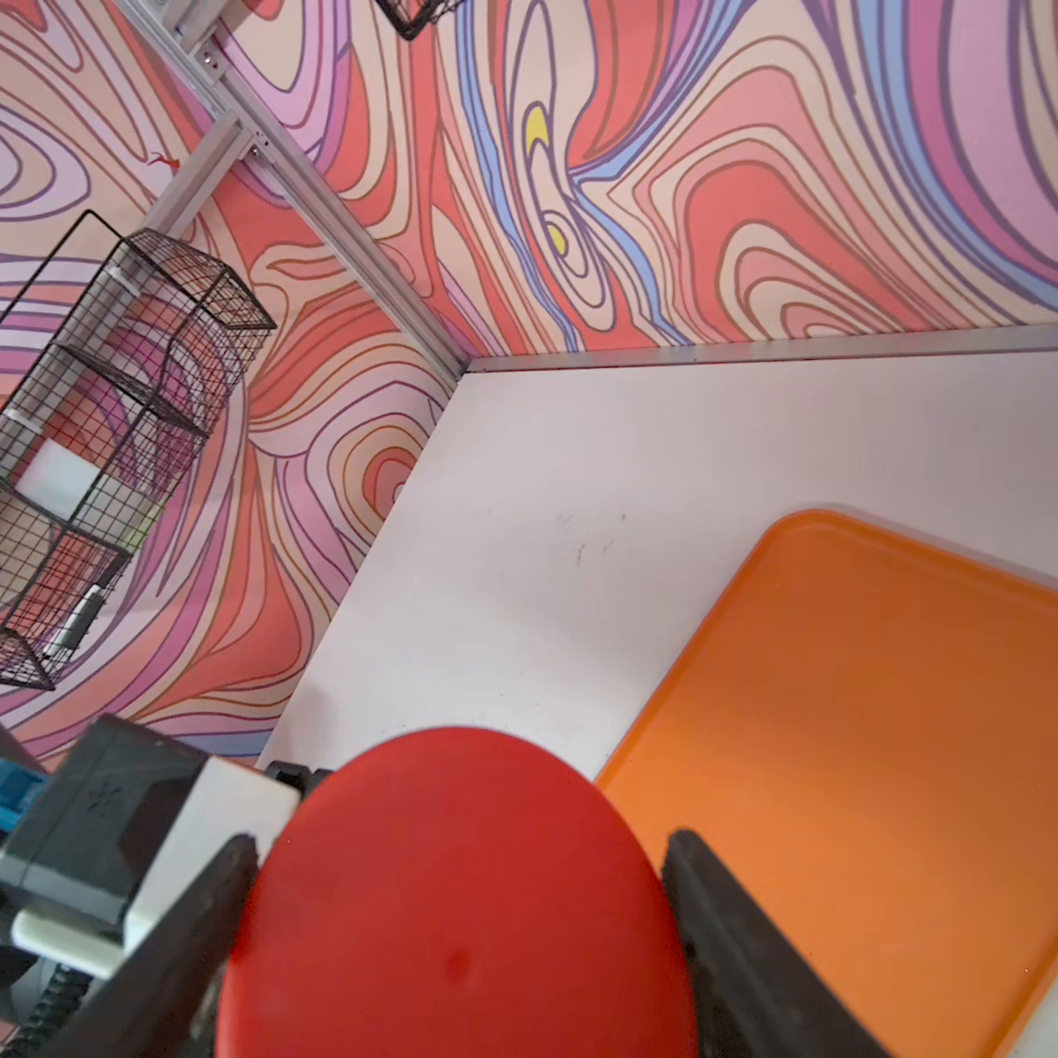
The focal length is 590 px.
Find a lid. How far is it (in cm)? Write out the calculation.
Location: (457, 907)
Edge pixels: (251, 892), (664, 892)
Size in pixels = 664 - 251 = 413 px
True size ≈ 5.6 cm
Distance = focal length · true size / size in pixels = 590 · 5.6 / 413 = 8.0 cm
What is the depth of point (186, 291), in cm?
60.8
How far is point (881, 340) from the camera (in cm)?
49.0
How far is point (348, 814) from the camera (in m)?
0.083
